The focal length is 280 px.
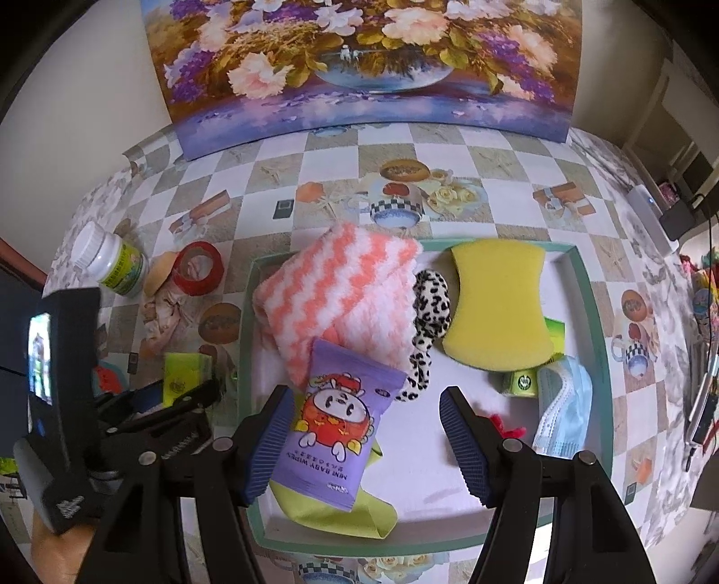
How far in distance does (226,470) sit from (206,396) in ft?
0.481

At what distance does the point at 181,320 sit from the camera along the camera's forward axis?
239 millimetres

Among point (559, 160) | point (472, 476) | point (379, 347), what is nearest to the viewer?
point (472, 476)

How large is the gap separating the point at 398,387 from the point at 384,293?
0.195 feet

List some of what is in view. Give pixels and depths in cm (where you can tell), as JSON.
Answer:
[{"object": "pink-and-white striped cloth", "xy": [341, 296], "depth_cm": 15.2}, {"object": "yellow sponge", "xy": [496, 301], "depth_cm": 17.5}, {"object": "tray", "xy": [589, 309], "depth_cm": 18.8}, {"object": "leopard scrunchie", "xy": [427, 324], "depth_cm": 18.2}, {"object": "flower painting", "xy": [369, 67]}, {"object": "blue face mask", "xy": [561, 404], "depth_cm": 15.2}]

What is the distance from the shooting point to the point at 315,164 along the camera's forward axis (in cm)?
28.5

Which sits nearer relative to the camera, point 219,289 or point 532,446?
point 532,446

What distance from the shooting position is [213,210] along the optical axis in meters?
0.280

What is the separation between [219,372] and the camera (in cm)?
22.0

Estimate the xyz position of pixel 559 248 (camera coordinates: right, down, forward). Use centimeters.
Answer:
(18.1, -6.3, 20.4)

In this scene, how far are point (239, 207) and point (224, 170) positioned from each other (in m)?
0.093

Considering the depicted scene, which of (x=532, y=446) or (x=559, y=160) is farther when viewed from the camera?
(x=559, y=160)

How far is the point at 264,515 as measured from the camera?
17.1cm

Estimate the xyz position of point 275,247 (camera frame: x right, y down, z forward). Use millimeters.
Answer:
(-87, -67, 253)

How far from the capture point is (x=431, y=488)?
177 millimetres

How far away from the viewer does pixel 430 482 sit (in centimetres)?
17.8

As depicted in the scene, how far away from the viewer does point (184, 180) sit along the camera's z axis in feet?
1.020
